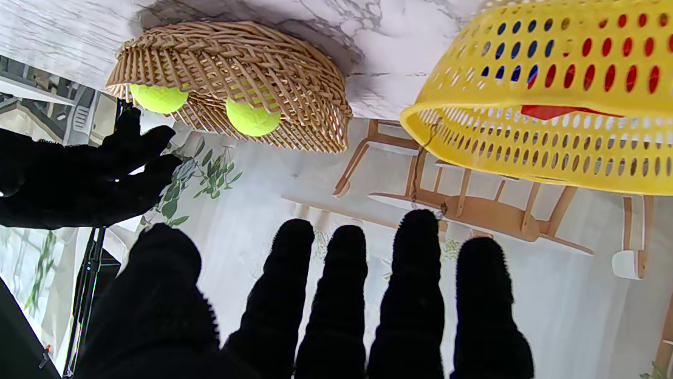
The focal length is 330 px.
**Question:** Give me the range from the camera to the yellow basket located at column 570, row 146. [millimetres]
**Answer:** Approximately 263mm.

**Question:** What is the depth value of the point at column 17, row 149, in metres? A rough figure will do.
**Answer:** Around 0.23m.

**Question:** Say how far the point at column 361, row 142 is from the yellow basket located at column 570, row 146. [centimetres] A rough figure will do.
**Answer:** It comes to 55cm.

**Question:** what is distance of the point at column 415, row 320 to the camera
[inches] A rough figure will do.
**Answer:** It's about 4in away.

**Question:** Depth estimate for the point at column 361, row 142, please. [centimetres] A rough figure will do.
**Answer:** It's roughly 80cm from the lens.

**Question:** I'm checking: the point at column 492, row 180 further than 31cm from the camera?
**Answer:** yes

